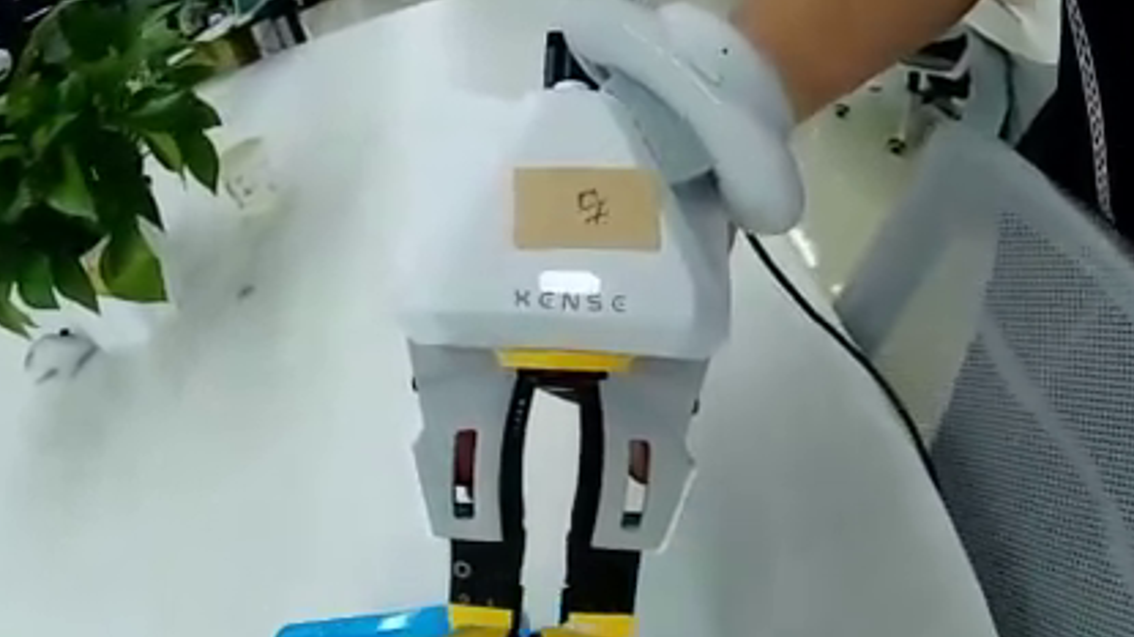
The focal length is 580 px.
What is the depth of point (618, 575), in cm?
16.7
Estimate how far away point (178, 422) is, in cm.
42.5
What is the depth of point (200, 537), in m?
0.345
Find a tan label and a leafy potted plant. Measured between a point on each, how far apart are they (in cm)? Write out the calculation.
Tan label: pixel (567, 203), depth ≈ 9.5 cm
Leafy potted plant: pixel (99, 99), depth ≈ 34.4 cm
Difference in the image plane ≈ 40.4 cm
Depth difference = 34.4 − 9.5 = 24.9 cm
Straight-line distance = √(difference in the image plane² + depth difference²) = √(40.4² + 24.9²) = 47.5 cm
